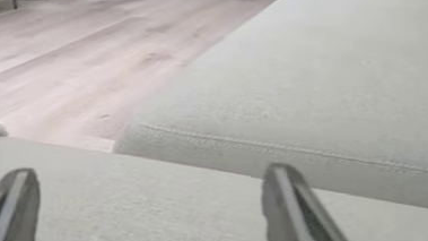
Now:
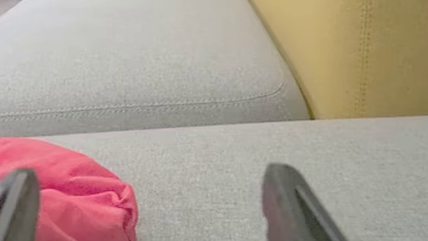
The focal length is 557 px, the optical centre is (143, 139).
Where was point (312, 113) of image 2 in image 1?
out of view
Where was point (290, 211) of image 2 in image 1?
on the gripper
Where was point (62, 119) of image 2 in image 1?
[323, 164]
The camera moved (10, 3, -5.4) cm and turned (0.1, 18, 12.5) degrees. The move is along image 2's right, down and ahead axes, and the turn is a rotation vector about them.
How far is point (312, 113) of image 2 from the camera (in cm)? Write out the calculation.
Same point in image 1: out of view, so can't triangulate
Estimated depth ≈ 72.6 cm
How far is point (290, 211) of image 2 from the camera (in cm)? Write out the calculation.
Same point in image 1: it moves with the camera, so can't triangulate
Estimated depth ≈ 9.3 cm
